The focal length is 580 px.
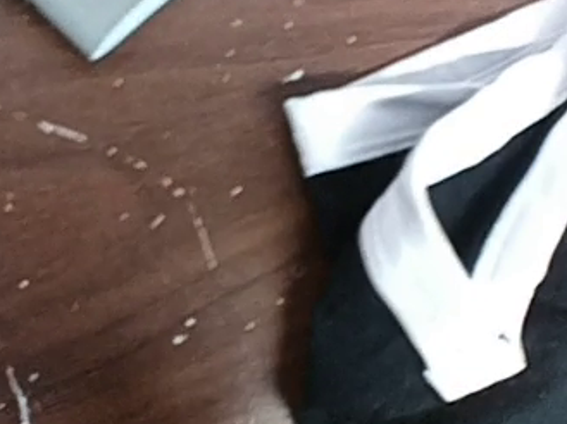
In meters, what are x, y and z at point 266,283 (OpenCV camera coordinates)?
(-0.004, 0.017, 0.141)

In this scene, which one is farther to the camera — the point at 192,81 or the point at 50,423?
the point at 192,81

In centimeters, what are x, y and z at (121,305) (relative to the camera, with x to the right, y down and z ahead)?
(-3.8, 2.1, 13.0)

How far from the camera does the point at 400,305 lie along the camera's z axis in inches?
4.92

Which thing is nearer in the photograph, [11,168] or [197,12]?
[11,168]

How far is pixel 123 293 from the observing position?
13.0cm

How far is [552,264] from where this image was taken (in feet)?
0.525

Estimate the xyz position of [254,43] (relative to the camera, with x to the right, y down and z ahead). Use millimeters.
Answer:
(-8, -45, 150)

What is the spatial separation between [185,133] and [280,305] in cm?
4.8

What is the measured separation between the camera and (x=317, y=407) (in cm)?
13.6

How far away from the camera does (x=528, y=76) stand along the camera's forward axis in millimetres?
148

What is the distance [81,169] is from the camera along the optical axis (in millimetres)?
132

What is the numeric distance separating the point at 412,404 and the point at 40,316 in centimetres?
9.1

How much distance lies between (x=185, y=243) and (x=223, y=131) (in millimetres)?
30

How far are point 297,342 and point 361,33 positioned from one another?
0.288 feet

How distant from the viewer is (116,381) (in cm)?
12.6

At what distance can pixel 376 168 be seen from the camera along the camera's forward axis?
147mm

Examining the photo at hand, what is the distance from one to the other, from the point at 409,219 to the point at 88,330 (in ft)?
0.248

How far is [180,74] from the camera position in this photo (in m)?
0.143

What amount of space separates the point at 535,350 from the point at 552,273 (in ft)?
0.081
